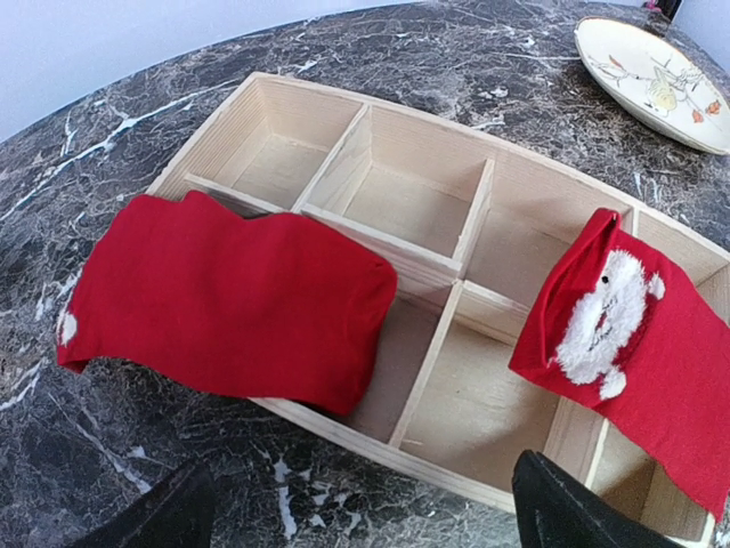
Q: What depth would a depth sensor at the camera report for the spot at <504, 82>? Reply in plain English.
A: The range from the camera to the spot at <504, 82> is 28.2 centimeters.
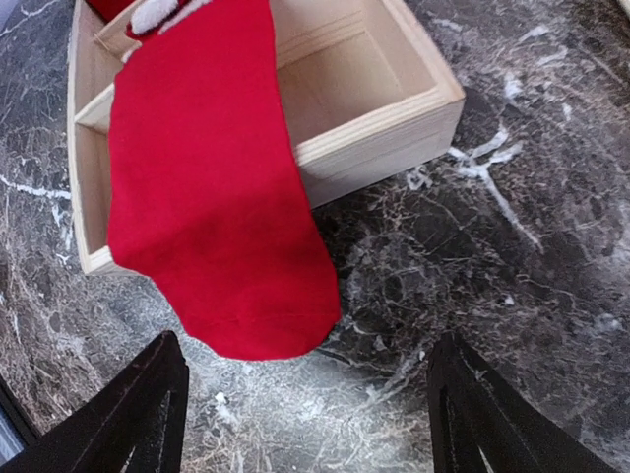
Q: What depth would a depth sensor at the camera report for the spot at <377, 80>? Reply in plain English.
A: The range from the camera to the spot at <377, 80> is 14.9 centimeters.
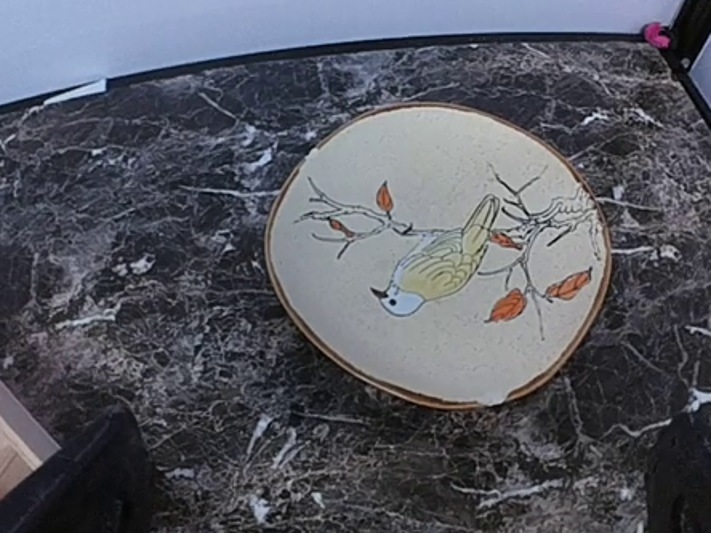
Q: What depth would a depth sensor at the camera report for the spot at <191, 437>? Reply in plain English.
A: The range from the camera to the spot at <191, 437> is 28.0 centimeters.
